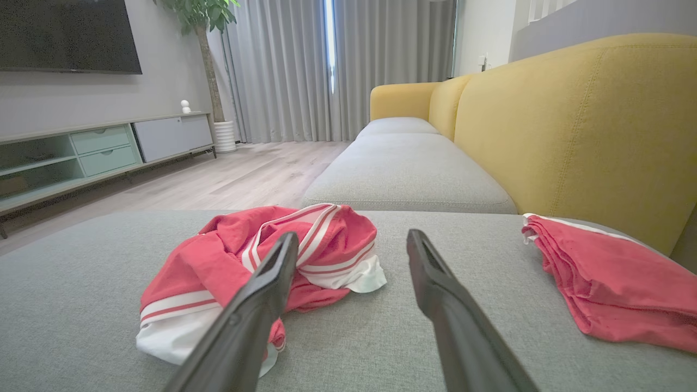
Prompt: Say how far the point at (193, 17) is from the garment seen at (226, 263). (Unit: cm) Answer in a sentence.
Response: The real-world distance between the point at (193, 17) and the garment seen at (226, 263) is approximately 364.6 cm.

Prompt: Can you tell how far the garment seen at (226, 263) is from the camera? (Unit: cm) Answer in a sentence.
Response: Looking through the camera, the garment seen at (226, 263) is about 22.3 cm away.

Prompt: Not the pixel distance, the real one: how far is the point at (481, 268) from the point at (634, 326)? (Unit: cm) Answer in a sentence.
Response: Between the point at (481, 268) and the point at (634, 326), the distance is 13.6 cm.

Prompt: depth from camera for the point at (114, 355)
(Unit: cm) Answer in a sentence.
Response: The z-distance from the camera to the point at (114, 355) is 23.1 cm.

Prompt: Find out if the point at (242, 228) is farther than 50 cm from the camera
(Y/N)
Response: N

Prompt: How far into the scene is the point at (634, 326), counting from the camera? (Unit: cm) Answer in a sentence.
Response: The camera is separated from the point at (634, 326) by 21.6 cm.

